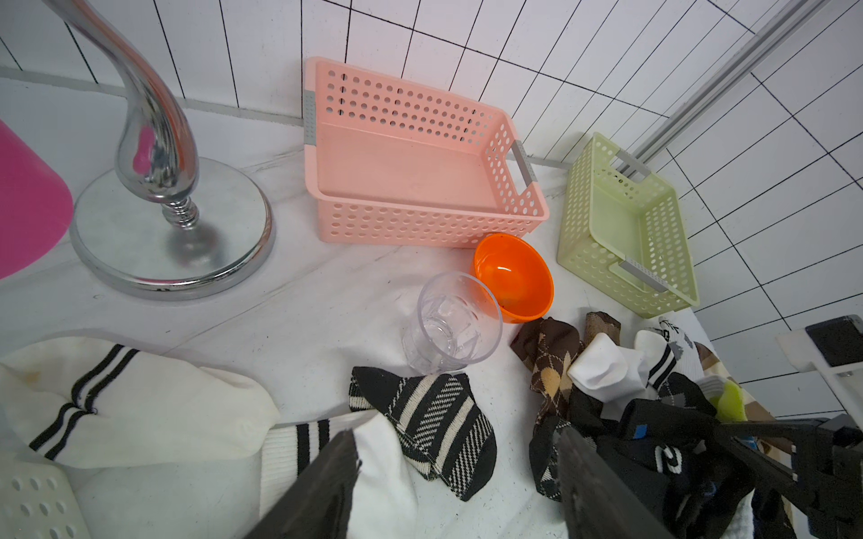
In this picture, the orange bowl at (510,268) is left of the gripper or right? Aligning the TCP with the orange bowl at (510,268) requires a shift to the right.
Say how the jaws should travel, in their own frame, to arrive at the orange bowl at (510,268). The hand-frame displacement from the fingertips to the orange bowl at (510,268) is 8.8 centimetres right, 9.4 centimetres down and 30.2 centimetres forward.
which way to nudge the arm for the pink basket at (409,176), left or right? To center on the pink basket at (409,176), the arm must translate left.
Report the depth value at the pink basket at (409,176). The distance from the camera to the pink basket at (409,176) is 44.1 centimetres.
